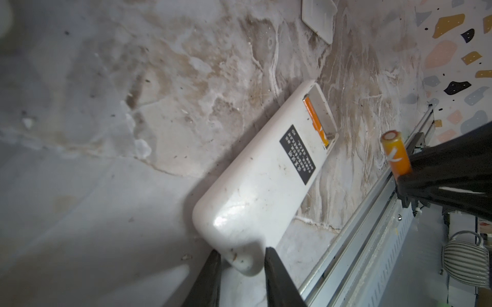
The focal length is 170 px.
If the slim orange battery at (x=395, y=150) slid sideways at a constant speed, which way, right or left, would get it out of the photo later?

left

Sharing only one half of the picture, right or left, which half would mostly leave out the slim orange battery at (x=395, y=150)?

left

